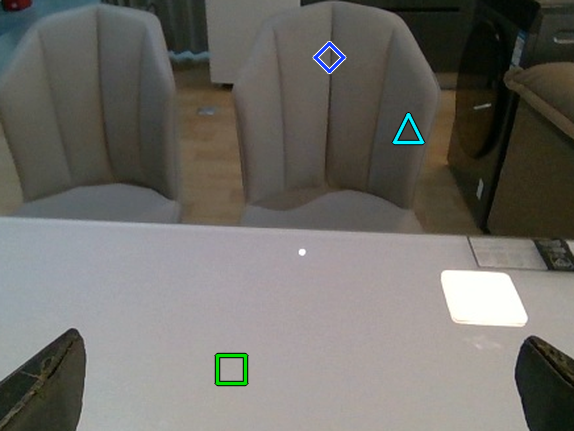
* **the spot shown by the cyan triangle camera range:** 112.8 cm
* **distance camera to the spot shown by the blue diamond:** 114.0 cm
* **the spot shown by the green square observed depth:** 55.6 cm
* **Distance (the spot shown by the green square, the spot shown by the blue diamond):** 78.6 cm
